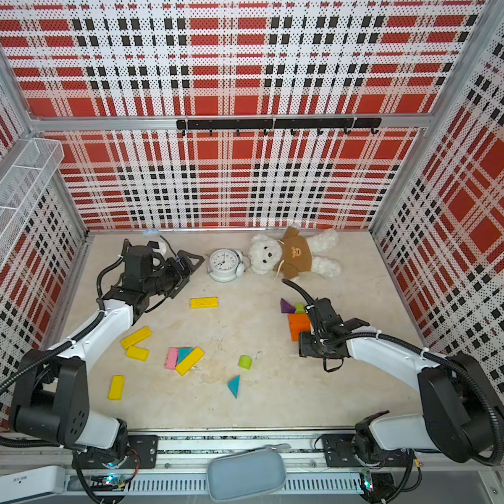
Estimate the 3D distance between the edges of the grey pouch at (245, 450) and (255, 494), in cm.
8.4
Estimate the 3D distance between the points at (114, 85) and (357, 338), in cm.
88.0
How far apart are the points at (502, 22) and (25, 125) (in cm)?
124.0
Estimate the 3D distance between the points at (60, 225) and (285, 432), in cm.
99.9
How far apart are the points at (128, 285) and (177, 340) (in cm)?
33.4
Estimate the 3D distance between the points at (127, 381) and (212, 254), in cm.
48.7
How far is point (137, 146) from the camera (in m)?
0.995
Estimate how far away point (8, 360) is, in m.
0.831
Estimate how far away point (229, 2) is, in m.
0.711
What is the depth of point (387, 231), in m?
1.192
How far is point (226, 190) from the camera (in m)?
1.154
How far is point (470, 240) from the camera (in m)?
0.807
